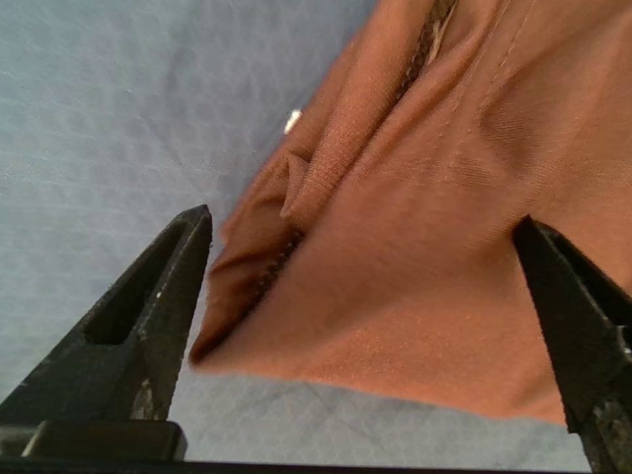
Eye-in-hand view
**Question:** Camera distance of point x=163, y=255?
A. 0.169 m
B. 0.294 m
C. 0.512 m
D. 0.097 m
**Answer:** D

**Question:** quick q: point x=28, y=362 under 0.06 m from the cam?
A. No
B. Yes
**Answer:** A

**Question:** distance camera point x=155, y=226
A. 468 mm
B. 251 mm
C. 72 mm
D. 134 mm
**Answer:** D

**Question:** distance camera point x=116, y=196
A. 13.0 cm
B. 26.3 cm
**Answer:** A

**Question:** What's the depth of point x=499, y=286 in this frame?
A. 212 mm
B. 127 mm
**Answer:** B

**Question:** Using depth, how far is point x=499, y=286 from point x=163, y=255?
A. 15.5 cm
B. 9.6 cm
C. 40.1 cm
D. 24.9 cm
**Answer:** B

